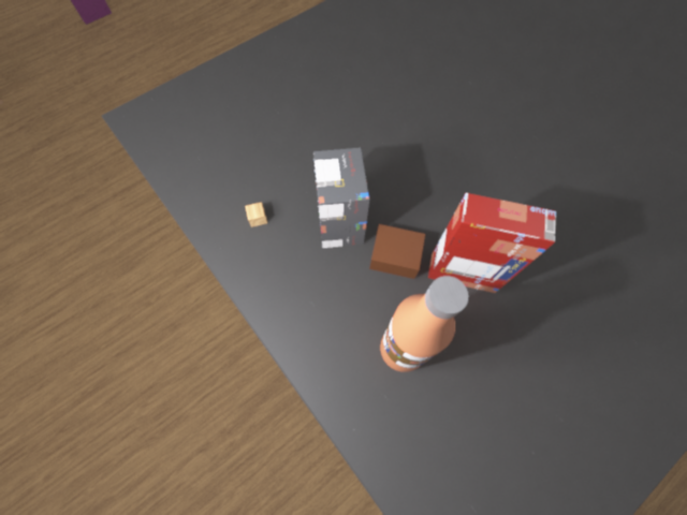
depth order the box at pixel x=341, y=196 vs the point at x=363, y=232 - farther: the point at x=363, y=232
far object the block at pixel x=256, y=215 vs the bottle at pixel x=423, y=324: the block
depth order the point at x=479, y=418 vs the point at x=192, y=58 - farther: the point at x=192, y=58
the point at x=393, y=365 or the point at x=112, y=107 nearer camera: the point at x=393, y=365
